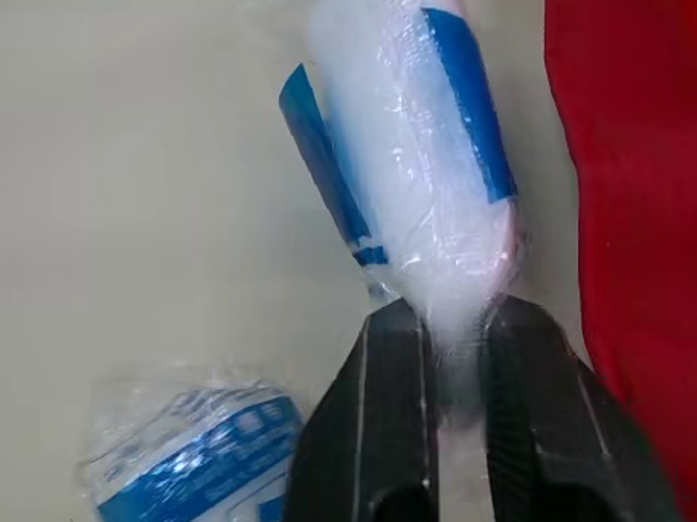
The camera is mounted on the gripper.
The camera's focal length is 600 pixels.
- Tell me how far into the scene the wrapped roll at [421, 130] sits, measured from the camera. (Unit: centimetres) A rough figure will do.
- Maybe 9 cm.
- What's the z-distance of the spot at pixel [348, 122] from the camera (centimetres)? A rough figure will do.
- Depth: 10 cm.
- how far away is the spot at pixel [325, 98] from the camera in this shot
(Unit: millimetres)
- 100 mm from the camera.
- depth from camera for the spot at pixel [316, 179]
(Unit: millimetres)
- 106 mm from the camera.
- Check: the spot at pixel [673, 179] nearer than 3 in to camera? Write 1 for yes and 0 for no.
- 0
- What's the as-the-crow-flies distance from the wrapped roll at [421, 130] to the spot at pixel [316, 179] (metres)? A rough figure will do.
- It's about 0.02 m.
